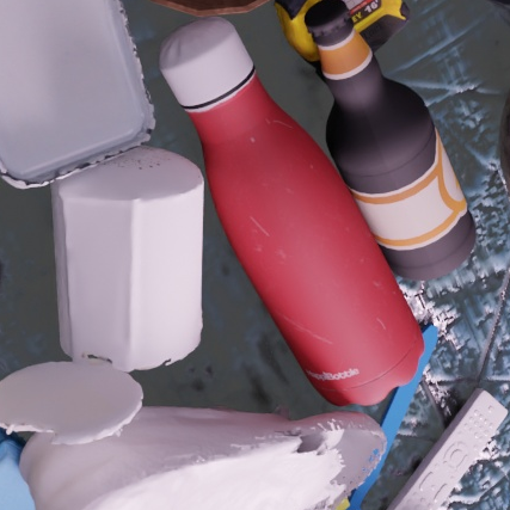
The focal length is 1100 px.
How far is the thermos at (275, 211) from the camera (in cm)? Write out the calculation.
Edges: (182, 27), (388, 395)
Physical size across the view ≈ 23.2 cm
Size in the image = √((388 − 182)² + (395 − 27)²) = 422 px
Distance from the camera = focal length × physical size / size in the image = 1100 × 23.2 / 422 = 60.5 cm
